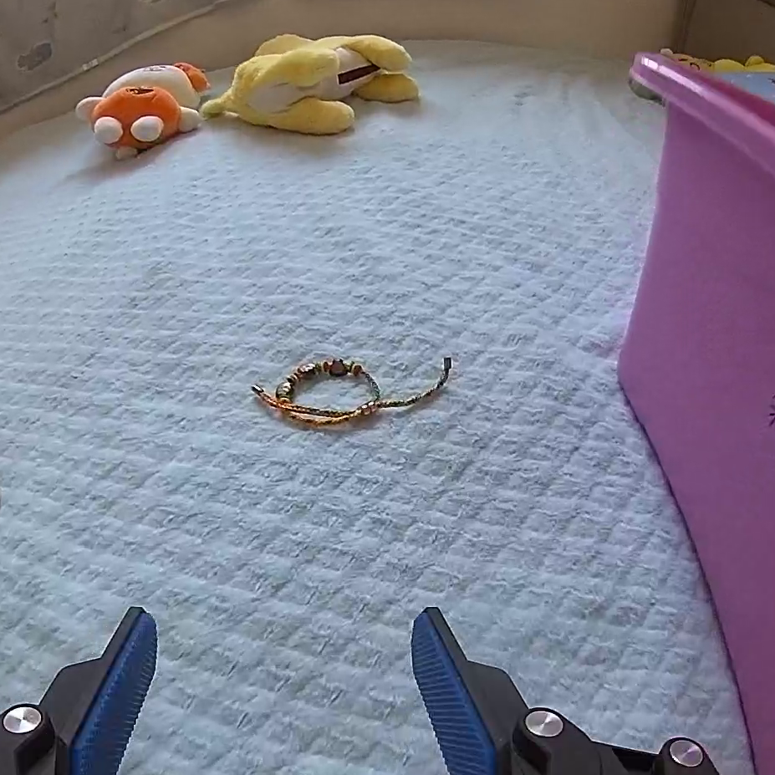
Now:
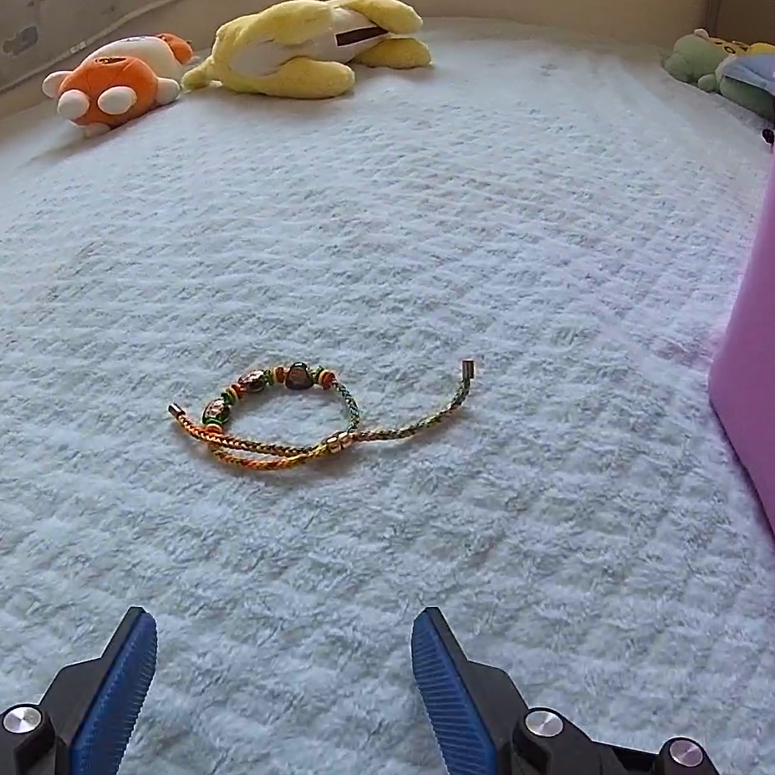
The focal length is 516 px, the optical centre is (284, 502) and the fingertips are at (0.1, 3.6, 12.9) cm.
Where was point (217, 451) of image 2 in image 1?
[289, 414]
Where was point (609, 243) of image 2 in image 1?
[554, 267]
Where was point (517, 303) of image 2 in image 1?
[481, 317]
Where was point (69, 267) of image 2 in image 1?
[143, 281]
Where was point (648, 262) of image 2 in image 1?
[583, 280]
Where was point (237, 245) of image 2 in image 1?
[280, 271]
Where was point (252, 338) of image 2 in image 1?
[302, 341]
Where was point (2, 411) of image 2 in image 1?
[111, 391]
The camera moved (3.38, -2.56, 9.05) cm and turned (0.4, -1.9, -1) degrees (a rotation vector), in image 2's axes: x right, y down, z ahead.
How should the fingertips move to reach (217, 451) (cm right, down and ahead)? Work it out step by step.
Same point in image 1: (289, 414)
Lens distortion: small
Corrected for the turn = (289, 414) rotated by (-0.4, 1.9, 1) degrees = (308, 418)
Parallax in x = 308 - 217 = 91 px
Pixels from centre = 308 - 284 = 24 px
Depth = (focal length * move right - pixels from centre * move ahead) / parallax = (516 * 3.38 - 24 * 9.05) / 91 = (1744.08 - 217.2) / 91 = 1526.88 / 91 = 16.8 cm
Right of the camera = (x - centre x) * depth / focal length = (217 - 284) * 16.8 / 516 = -2.2 cm
Down from the camera = (y - centre y) * depth / focal length = (451 - 502) * 16.8 / 516 = -1.7 cm
Offset = (right, down, depth) - fingertips = (-2.2, -1.7, 16.8) - (0.1, 3.6, 12.9) = (-2.3, -5.3, 3.9) cm
If I closed now, would that point be between the fingertips? no
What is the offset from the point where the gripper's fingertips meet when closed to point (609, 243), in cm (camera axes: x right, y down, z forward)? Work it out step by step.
Same point in image 1: (554, 267)
Lens distortion: too large to triangulate
Depth ~ 20.0 cm
Right of the camera ~ 16.7 cm
Down from the camera ~ -13.3 cm
Offset = (right, down, depth) - fingertips = (16.7, -13.3, 20.0) - (0.1, 3.6, 12.9) = (16.6, -16.9, 7.1) cm
If I closed now, would that point be between the fingertips? no
